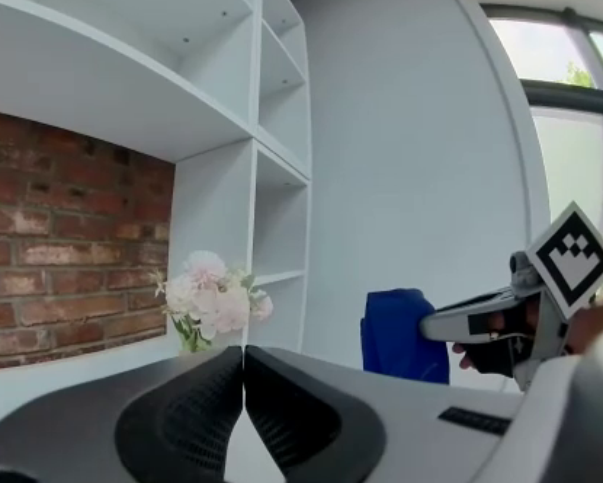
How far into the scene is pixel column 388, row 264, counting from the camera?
31.8 inches
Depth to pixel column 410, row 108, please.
30.8 inches
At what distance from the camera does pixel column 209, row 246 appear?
15.0 inches
